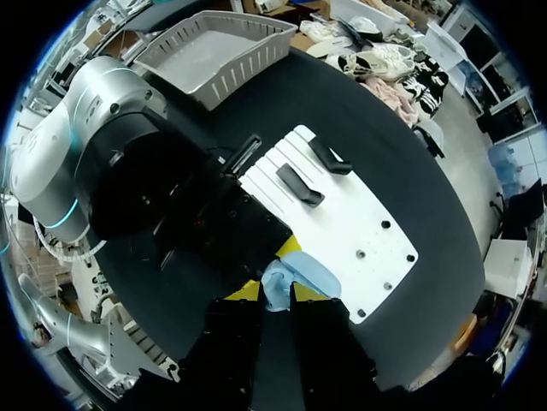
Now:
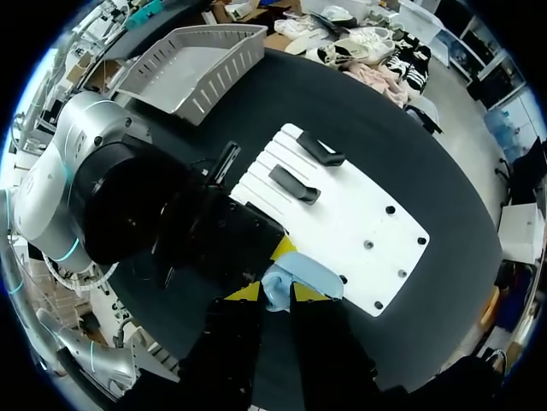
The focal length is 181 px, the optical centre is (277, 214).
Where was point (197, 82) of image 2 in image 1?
[219, 68]
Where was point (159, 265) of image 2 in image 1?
[160, 246]
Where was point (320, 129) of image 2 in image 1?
[331, 136]
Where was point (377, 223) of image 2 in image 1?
[372, 234]
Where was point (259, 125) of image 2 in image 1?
[273, 121]
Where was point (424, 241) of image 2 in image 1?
[412, 259]
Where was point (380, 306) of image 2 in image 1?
[363, 315]
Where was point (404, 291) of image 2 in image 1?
[387, 303]
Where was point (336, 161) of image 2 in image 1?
[343, 170]
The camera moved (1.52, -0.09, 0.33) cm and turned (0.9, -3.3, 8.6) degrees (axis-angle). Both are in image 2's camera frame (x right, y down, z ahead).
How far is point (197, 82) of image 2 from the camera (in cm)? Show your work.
Same point in image 1: (219, 68)
Lens distortion: too large to triangulate
Estimated depth ≈ 19.4 cm
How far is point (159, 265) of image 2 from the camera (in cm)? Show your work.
Same point in image 1: (160, 246)
Lens distortion: too large to triangulate
Estimated depth ≈ 11.8 cm
